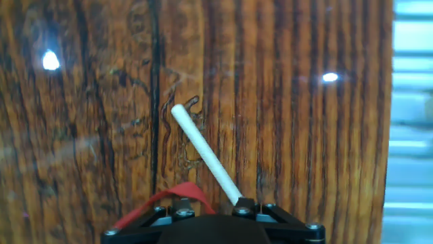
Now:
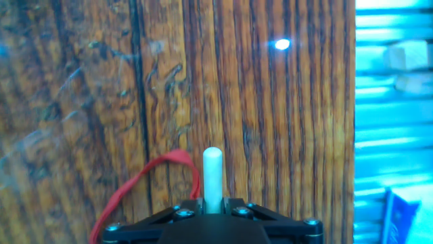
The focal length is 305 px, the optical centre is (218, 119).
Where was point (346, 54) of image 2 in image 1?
[380, 100]
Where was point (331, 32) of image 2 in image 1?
[364, 76]
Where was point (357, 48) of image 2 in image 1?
[394, 94]
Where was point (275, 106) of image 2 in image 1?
[294, 149]
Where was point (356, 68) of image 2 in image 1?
[392, 118]
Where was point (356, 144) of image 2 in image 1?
[387, 204]
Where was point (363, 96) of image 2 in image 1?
[399, 150]
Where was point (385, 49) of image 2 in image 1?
[427, 97]
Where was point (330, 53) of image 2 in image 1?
[361, 99]
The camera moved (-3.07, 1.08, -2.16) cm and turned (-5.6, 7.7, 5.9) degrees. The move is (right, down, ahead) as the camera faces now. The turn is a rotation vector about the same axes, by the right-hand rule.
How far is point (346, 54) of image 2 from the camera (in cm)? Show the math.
Same point in image 1: (380, 100)
Lens distortion: small
With the camera's turn undone = (380, 100) rotated by (5.6, -7.7, -5.9) degrees = (328, 58)
Disparity in x = 328 - 346 = -18 px
Pixels from centre = 328 - 218 = 110 px
Depth = (focal length × move right - pixels from centre × move ahead) / disparity = (305 × (-3.07) - 110 × (-2.16)) / (-18) = (-936.35 - (-237.6)) / (-18) = -698.75 / (-18) = 38.8 cm
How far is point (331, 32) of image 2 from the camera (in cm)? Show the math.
Same point in image 1: (364, 76)
Lens distortion: small
With the camera's turn undone = (364, 76) rotated by (5.6, -7.7, -5.9) degrees = (312, 36)
Disparity in x = 312 - 331 = -19 px
Pixels from centre = 312 - 218 = 94 px
Depth = (focal length × move right - pixels from centre × move ahead) / disparity = (305 × (-3.07) - 94 × (-2.16)) / (-19) = (-936.35 - (-203.04)) / (-19) = -733.31 / (-19) = 38.6 cm
